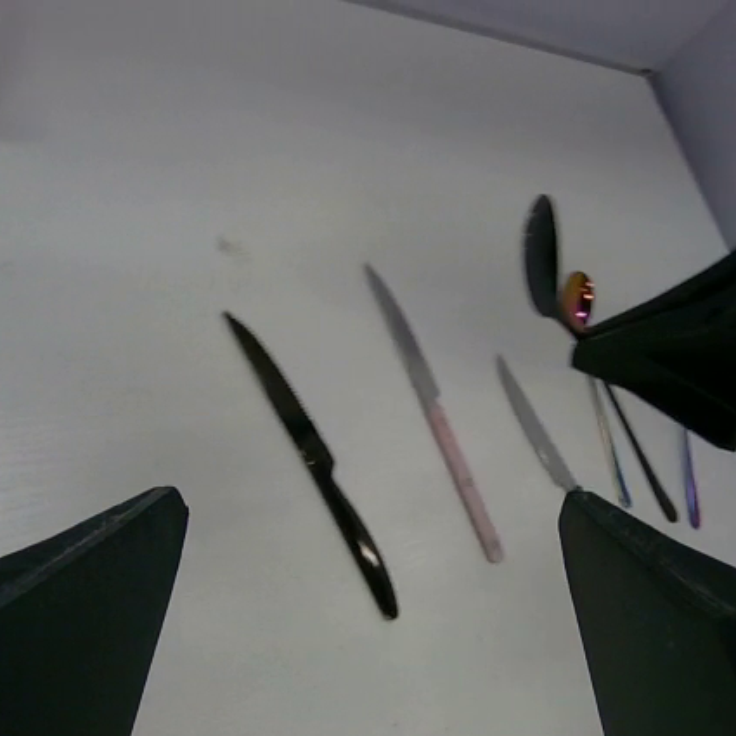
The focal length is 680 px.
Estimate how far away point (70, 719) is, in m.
0.10
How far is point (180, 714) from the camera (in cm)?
33.4
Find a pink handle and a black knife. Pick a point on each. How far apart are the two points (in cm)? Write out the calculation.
Pink handle: at (440, 425), depth ≈ 47.6 cm
Black knife: at (293, 416), depth ≈ 42.1 cm
Difference in the image plane ≈ 9.5 cm
Depth difference = 47.6 - 42.1 = 5.5 cm
Total distance = √(difference in the image plane² + depth difference²) = √(9.5² + 5.5²) = 11.0 cm
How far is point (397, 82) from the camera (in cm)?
59.2
